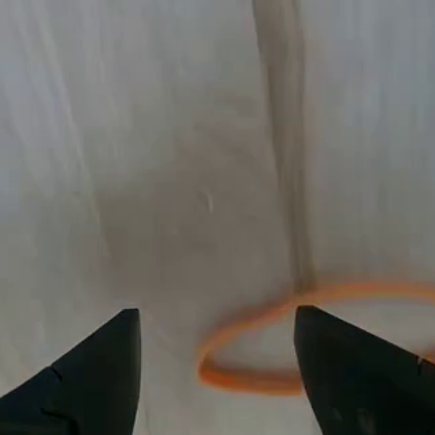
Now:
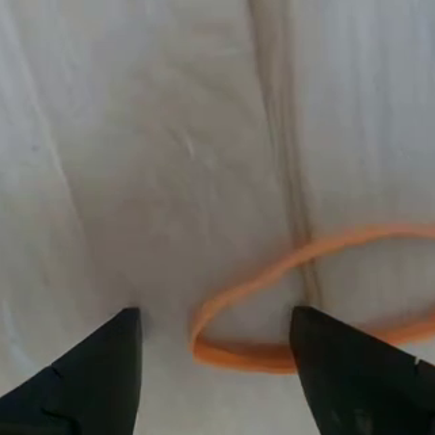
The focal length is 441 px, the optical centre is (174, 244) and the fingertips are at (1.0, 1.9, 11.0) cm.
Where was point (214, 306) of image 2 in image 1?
[222, 336]
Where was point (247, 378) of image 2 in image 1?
[247, 401]
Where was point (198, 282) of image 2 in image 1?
[209, 315]
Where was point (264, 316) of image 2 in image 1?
[266, 350]
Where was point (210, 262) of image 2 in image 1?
[221, 299]
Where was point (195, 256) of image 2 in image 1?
[208, 294]
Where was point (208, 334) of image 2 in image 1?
[214, 360]
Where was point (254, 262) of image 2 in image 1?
[259, 303]
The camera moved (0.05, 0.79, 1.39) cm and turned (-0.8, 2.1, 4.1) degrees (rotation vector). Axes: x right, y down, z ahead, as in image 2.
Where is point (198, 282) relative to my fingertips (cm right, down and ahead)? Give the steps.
Same point in image 1: (209, 315)
Lens distortion: small
With the camera's turn undone = (209, 315) rotated by (0.8, -2.1, -4.1) degrees = (197, 306)
Disparity in y = 306 - 282 = 24 px
Pixels from centre = 306 - 244 = 62 px
Depth = (focal length · move down - pixels from centre · move ahead) / disparity = (441 · 0.79 - 62 · 1.39) / 24 = (348.39 - 86.18) / 24 = 262.21 / 24 = 10.9 cm
Right of the camera = (x - centre x) · depth / focal length = (198 - 174) · 10.9 / 441 = 0.6 cm
Down from the camera = (y - centre y) · depth / focal length = (282 - 244) · 10.9 / 441 = 0.9 cm
Offset = (right, down, depth) - fingertips = (0.6, 0.9, 10.9) - (1.0, 1.9, 11.0) = (-0.4, -1.0, -0.1) cm
If I closed now, would that point be between the fingertips? yes
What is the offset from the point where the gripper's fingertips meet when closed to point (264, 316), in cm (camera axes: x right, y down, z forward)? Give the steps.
Same point in image 1: (266, 350)
Lens distortion: small
With the camera's turn undone = (266, 350) rotated by (0.8, -2.1, -4.1) degrees = (256, 337)
Disparity in y = 337 - 316 = 21 px
Pixels from centre = 337 - 244 = 93 px
Depth = (focal length · move down - pixels from centre · move ahead) / disparity = (441 · 0.79 - 93 · 1.39) / 21 = (348.39 - 129.27) / 21 = 219.12 / 21 = 10.4 cm
Right of the camera = (x - centre x) · depth / focal length = (264 - 174) · 10.4 / 441 = 2.1 cm
Down from the camera = (y - centre y) · depth / focal length = (316 - 244) · 10.4 / 441 = 1.7 cm
Offset = (right, down, depth) - fingertips = (2.1, 1.7, 10.4) - (1.0, 1.9, 11.0) = (1.1, -0.2, -0.6) cm
If I closed now, would that point be between the fingertips? yes
